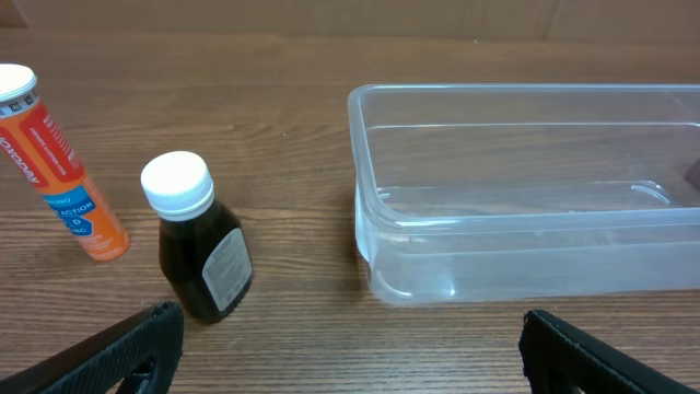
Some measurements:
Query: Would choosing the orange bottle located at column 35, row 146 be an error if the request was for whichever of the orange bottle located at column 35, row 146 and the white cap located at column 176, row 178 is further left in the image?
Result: No.
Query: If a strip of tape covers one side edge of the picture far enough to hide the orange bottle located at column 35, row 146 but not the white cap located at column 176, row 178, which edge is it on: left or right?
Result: Left.
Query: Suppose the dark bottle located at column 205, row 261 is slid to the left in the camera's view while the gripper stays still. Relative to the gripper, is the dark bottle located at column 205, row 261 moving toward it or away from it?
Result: Away from it.
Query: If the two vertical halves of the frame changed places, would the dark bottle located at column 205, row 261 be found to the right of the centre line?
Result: Yes.
